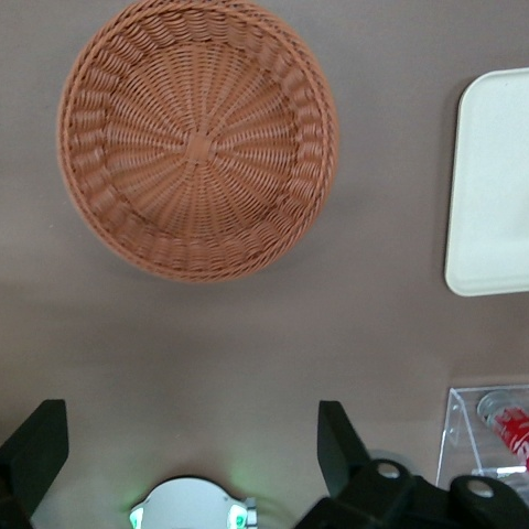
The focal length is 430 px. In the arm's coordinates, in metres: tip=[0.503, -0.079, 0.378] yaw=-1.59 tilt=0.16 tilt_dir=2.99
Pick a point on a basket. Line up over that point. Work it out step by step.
Basket: at (198, 139)
Spot straight below the gripper: (221, 214)
Gap right in the picture ≈ -0.025 m
Gap up in the picture ≈ 0.087 m
Picture right, in the arm's axes = (cos(yaw), sin(yaw)) = (cos(-1.59), sin(-1.59)) = (-0.019, -1.000)
Picture up, in the arm's axes = (-sin(yaw), cos(yaw)) = (1.000, -0.019)
Move = gap right × picture right + gap up × picture up = -0.025 × (-0.019, -1.000) + 0.087 × (1.000, -0.019) = (0.087, 0.023) m
Goal = tip + move = (0.503, -0.079) + (0.087, 0.023) = (0.590, -0.056) m
Length of the move = √(0.087² + 0.023²) = 0.090 m
Lined up before moving (within 0.02 m)? 0.090 ≥ 0.02, so no
